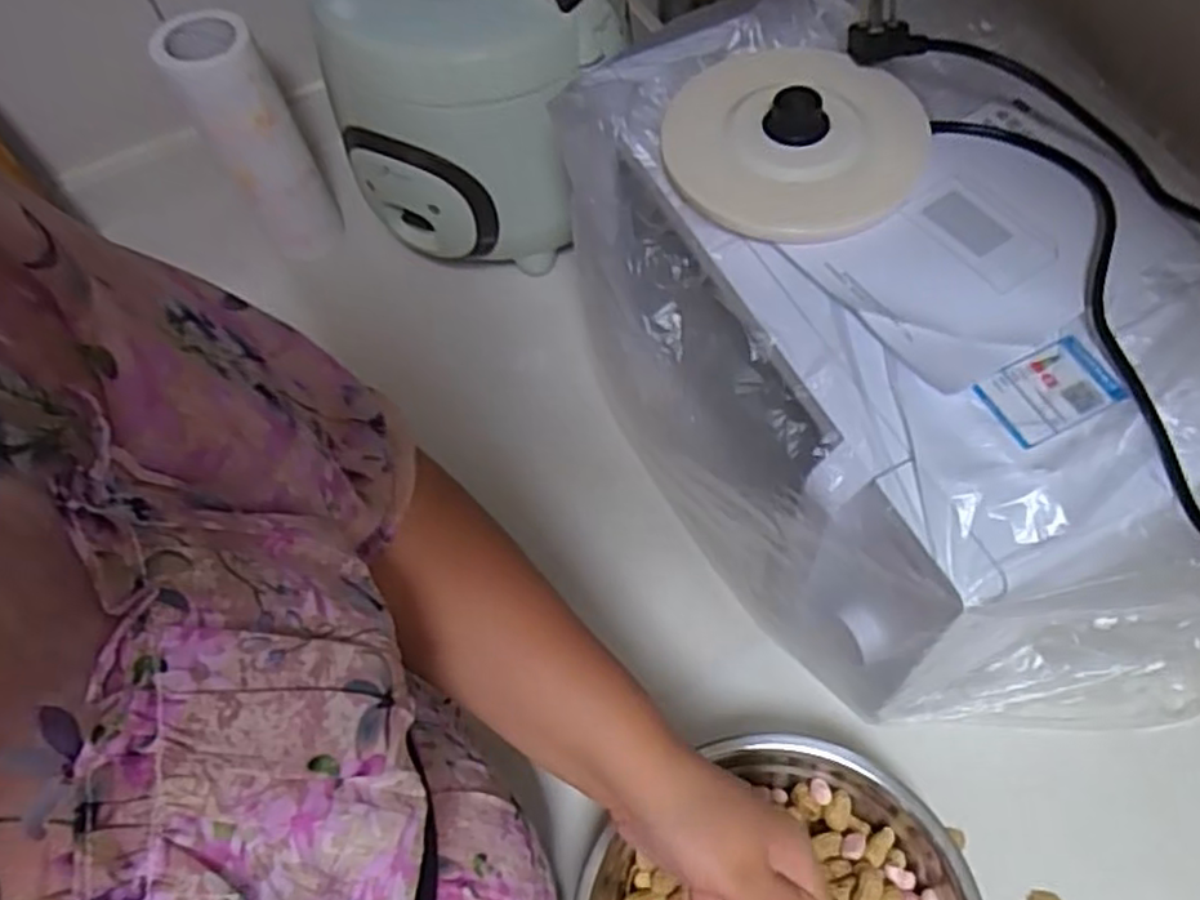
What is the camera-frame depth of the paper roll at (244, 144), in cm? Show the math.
Edge pixels: (175, 16), (331, 248)
True span parallel to the image plane ≈ 23.6 cm
Span in the image = sqrt((331 - 175)^2 + (248 - 16)^2) = 280 px
Focal length ≈ 840 px
Distance from the camera = focal length * true span / span in the image = 840 * 23.6 / 280 = 70.8 cm
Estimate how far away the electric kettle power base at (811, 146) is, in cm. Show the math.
Edge pixels: (659, 146), (932, 146)
True span parallel to the image plane ≈ 15.6 cm
Span in the image = 932 - 659 = 273 px
Distance from the camera = focal length * true span / span in the image = 840 * 15.6 / 273 = 48.0 cm
